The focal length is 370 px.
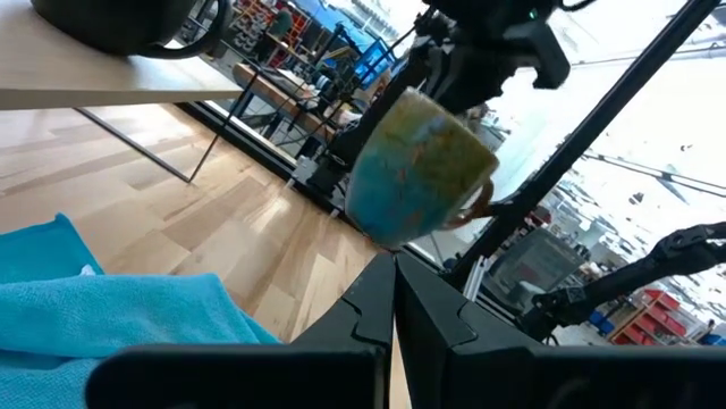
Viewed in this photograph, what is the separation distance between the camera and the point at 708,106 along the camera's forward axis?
3145mm

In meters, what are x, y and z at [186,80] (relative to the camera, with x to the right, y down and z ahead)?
(-0.169, -0.120, 0.345)

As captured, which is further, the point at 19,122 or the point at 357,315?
the point at 19,122

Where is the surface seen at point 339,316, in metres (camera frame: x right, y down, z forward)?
(-0.005, 0.020, 0.067)

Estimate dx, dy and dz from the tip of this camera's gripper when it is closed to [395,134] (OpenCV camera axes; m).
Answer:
(0.013, -0.076, 0.178)

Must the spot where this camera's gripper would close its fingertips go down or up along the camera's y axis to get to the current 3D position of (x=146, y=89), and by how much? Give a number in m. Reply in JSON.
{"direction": "up", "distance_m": 0.104}

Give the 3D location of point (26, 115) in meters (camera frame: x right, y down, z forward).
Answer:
(-0.373, -0.102, 0.400)

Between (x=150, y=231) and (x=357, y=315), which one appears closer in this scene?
(x=357, y=315)

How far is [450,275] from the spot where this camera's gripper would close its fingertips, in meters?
0.76

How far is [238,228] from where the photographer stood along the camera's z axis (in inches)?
19.35

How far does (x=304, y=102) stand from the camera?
1926mm

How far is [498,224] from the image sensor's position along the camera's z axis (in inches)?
31.06

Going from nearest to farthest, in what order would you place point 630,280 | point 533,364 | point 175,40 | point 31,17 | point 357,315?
1. point 533,364
2. point 357,315
3. point 31,17
4. point 175,40
5. point 630,280

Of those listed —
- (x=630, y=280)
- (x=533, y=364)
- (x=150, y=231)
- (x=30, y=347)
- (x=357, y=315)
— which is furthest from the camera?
(x=630, y=280)

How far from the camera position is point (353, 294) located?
76 millimetres

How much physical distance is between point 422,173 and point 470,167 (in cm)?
3.6

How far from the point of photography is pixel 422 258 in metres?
0.88

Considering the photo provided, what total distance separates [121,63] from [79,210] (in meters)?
0.15

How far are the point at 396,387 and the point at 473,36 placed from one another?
0.38 m

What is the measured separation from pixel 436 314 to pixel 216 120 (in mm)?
784

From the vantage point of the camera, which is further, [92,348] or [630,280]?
[630,280]

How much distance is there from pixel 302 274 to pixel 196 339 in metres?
0.22

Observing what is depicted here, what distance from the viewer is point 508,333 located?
62mm

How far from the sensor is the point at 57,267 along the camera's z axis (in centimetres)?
26.3

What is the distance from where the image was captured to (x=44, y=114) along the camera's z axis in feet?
1.39

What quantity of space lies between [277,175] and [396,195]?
20.69 inches

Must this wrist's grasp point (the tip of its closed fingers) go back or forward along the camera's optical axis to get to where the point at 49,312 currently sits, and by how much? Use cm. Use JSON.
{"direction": "forward", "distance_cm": 10.7}
